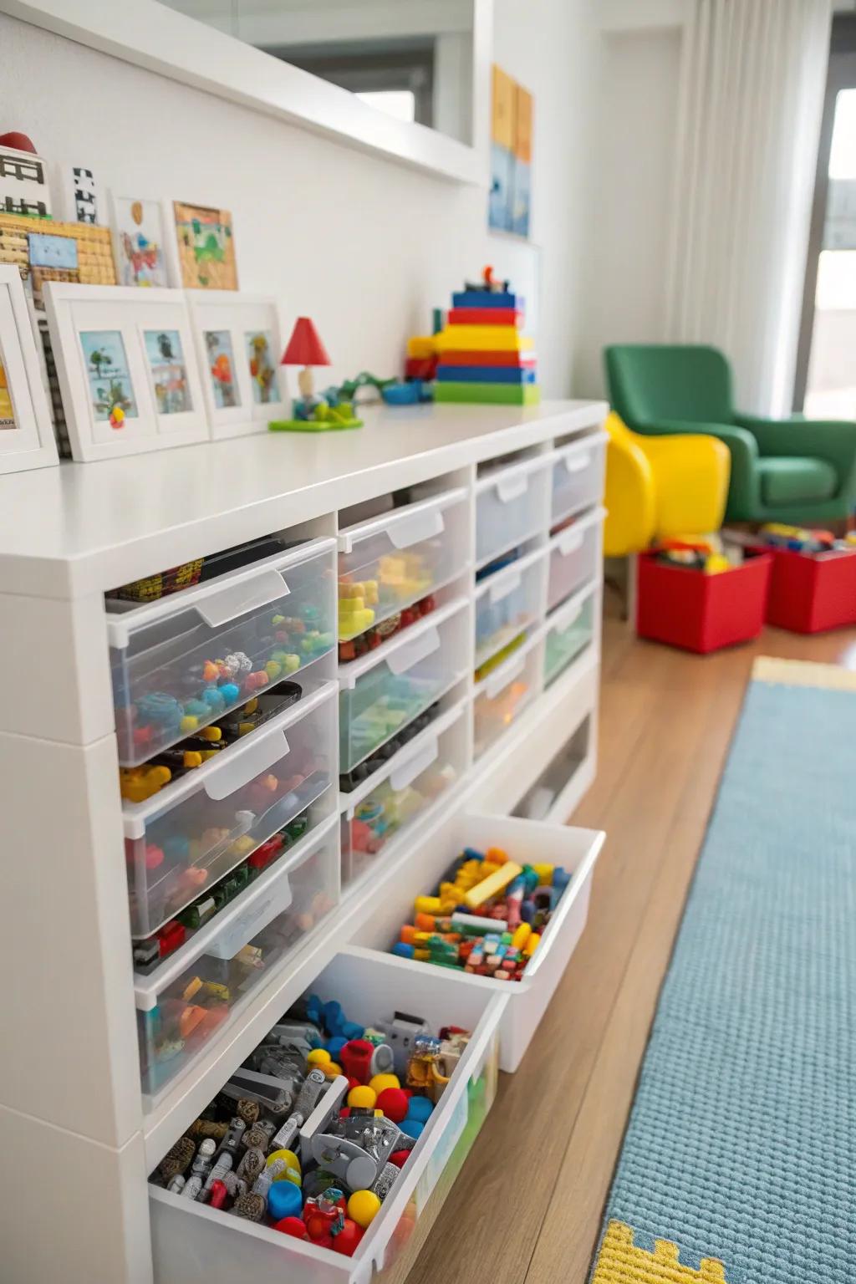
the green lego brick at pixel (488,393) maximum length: 0.2 m
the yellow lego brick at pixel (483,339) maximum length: 0.2 m
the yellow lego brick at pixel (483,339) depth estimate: 3.0 m
